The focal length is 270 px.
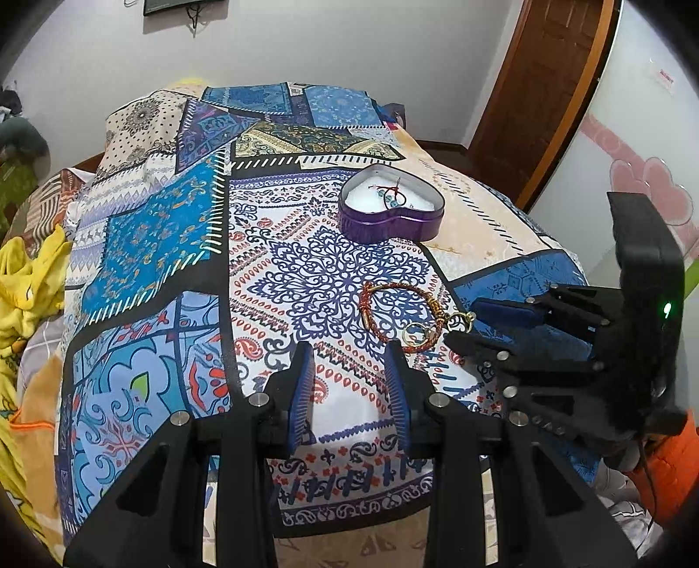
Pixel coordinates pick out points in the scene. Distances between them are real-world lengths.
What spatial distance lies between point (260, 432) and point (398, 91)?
6.053 ft

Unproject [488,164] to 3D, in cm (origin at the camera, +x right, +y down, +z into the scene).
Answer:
(107.8, -92.0, 175.8)

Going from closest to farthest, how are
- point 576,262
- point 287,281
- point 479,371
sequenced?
1. point 479,371
2. point 287,281
3. point 576,262

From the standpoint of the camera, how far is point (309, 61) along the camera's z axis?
3.403 ft

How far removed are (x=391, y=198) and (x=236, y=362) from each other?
20.6cm

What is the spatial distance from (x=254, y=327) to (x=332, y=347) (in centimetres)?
4.6

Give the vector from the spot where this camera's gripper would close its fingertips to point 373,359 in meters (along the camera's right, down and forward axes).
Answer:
(0.014, 0.013, 0.028)

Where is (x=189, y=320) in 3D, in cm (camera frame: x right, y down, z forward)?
(-9.3, 2.2, 13.4)

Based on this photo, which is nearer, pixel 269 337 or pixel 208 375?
pixel 208 375

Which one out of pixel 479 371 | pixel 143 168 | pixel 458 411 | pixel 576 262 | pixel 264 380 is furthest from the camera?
pixel 143 168

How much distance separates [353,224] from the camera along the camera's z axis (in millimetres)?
229

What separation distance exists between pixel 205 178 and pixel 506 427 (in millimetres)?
317

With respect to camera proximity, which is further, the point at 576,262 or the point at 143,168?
the point at 143,168

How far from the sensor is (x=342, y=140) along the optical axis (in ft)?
1.158

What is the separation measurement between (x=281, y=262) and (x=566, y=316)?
21.4 cm

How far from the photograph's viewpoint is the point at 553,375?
10.7 centimetres

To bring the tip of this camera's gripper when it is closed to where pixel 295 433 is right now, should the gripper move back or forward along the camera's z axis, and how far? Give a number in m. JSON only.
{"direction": "back", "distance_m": 0.057}

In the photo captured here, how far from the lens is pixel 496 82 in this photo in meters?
1.392

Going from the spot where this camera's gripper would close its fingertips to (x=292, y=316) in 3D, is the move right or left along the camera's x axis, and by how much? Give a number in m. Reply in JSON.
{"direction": "left", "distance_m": 0.035}

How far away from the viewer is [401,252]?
230 mm

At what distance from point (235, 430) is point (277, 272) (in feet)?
0.476

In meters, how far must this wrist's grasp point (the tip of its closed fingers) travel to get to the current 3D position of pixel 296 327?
0.039

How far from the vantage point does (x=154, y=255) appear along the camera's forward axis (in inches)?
7.87

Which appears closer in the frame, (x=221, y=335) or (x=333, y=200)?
(x=221, y=335)

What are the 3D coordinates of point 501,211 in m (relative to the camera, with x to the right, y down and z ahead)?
(0.190, -0.089, 0.292)

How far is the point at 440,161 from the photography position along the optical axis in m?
1.813

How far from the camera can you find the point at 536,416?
0.306 ft
